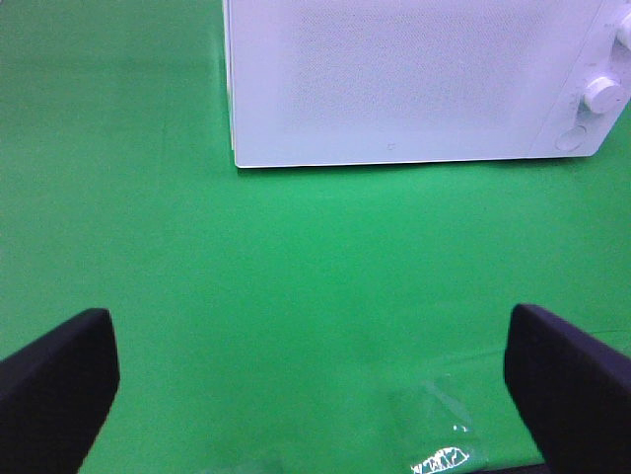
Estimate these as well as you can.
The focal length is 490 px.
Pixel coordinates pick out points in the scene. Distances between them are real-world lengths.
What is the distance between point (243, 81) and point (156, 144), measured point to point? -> Best guess: 6.6in.
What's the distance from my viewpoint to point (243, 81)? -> It's about 17.8in away.
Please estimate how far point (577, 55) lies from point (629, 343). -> Just about 10.7in.
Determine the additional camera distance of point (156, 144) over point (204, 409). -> by 7.9in
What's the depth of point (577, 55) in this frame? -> Around 18.8in.
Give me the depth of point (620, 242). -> Its depth is about 19.5in.
